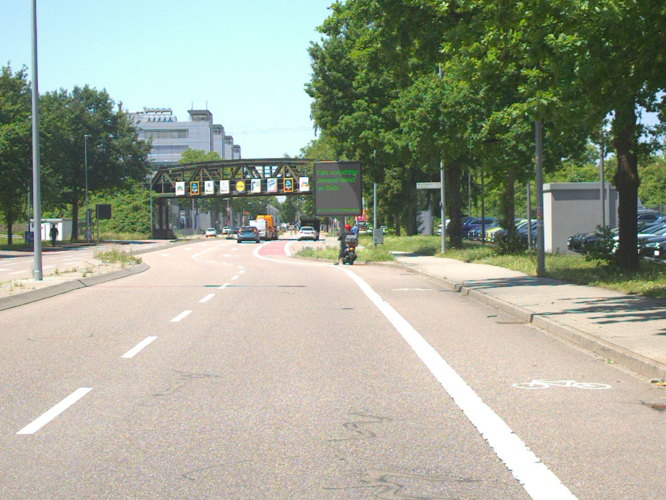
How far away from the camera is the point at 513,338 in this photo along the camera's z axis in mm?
20349

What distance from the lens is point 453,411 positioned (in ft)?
41.7

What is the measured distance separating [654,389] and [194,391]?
4324 mm

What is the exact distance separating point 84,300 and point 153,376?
13921 mm

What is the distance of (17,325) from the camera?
21.9 metres

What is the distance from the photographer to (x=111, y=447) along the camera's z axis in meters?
10.6

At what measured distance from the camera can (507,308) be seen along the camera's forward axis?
2726cm

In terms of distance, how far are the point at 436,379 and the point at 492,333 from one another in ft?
20.3

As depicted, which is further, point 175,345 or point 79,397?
point 175,345

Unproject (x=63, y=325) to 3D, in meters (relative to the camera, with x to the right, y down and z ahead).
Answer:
(-3.78, 1.06, 21.86)

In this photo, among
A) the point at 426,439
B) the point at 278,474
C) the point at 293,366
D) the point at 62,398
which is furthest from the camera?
the point at 293,366

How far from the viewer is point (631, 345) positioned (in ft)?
58.9

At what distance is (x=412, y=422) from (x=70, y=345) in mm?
7537

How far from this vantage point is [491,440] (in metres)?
11.1

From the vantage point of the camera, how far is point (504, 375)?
1566cm

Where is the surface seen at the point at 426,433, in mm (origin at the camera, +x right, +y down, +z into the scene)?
(685, 1342, 11473)

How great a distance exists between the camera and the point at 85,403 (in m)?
12.9

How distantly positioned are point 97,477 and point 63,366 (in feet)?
22.4

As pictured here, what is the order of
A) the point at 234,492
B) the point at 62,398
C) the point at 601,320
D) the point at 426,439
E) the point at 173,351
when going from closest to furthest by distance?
the point at 234,492 < the point at 426,439 < the point at 62,398 < the point at 173,351 < the point at 601,320

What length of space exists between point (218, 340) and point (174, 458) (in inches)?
378

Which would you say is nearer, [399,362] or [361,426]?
[361,426]

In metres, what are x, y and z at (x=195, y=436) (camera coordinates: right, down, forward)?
(-0.99, 1.33, 11.19)
